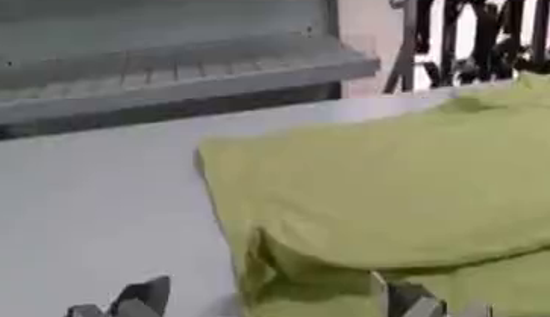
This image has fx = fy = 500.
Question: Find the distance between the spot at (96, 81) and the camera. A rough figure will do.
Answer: The camera is 106 centimetres from the spot at (96, 81).

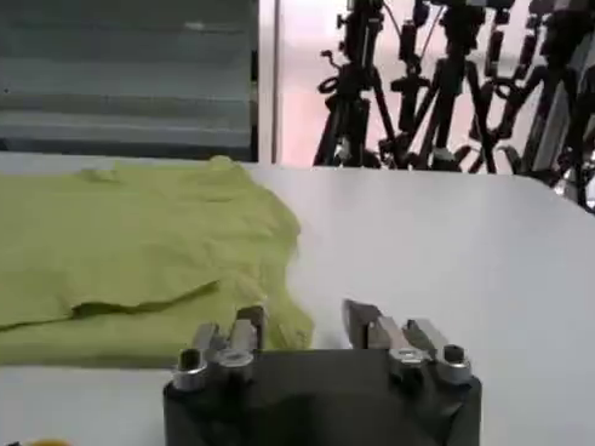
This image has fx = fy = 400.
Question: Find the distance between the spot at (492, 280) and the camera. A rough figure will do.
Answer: The camera is 31 centimetres from the spot at (492, 280).

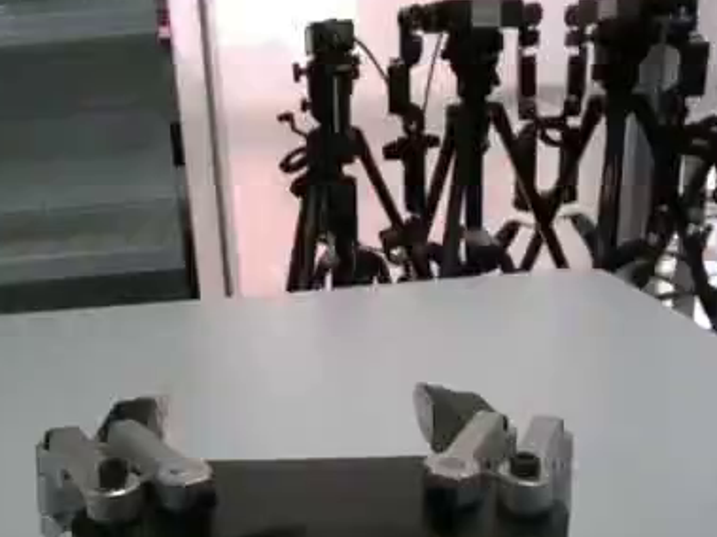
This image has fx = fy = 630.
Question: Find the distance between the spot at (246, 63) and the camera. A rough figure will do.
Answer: The camera is 135 centimetres from the spot at (246, 63).

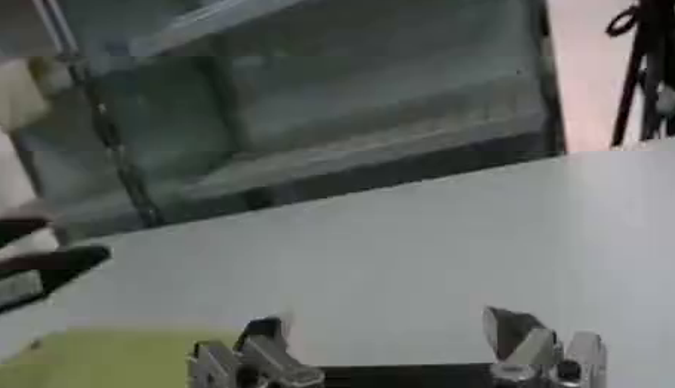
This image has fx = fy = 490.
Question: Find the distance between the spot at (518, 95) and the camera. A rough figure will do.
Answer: The camera is 107 centimetres from the spot at (518, 95).

